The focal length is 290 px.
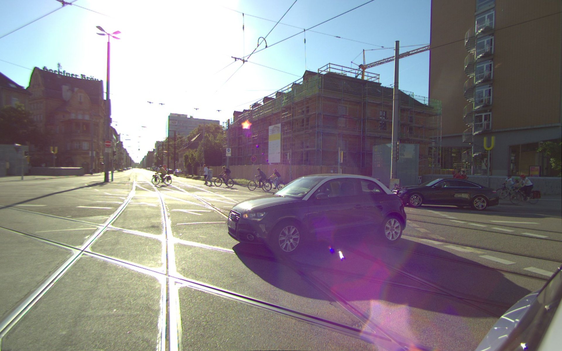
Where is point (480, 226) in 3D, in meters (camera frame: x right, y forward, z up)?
(5.63, 8.06, -1.45)

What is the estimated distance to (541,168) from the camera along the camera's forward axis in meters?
35.7

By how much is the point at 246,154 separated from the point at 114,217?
4610 cm

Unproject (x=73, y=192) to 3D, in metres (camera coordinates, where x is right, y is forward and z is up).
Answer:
(-10.73, 15.31, -1.00)

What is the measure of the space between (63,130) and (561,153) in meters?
94.1

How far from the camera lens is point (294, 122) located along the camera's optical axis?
39.2m

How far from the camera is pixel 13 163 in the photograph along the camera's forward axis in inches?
1580

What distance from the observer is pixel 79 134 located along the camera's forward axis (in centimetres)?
6814

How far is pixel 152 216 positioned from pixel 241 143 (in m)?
52.5

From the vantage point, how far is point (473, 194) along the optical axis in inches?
529

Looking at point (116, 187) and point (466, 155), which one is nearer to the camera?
point (116, 187)

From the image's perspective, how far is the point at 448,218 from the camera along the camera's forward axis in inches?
366

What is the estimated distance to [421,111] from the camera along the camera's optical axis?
136 feet

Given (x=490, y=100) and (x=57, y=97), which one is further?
(x=57, y=97)

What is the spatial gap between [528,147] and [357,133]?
30.1 meters

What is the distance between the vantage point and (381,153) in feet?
95.1

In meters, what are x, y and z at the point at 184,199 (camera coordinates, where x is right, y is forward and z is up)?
(-4.19, 13.19, -1.21)

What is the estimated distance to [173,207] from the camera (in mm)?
10343

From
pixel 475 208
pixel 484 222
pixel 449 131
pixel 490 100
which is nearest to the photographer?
pixel 484 222

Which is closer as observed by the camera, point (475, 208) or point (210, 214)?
point (210, 214)

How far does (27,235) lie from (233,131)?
59.3 metres

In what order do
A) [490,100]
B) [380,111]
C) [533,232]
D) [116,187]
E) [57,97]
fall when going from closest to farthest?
[533,232]
[116,187]
[380,111]
[490,100]
[57,97]

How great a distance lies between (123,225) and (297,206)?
4.66 metres
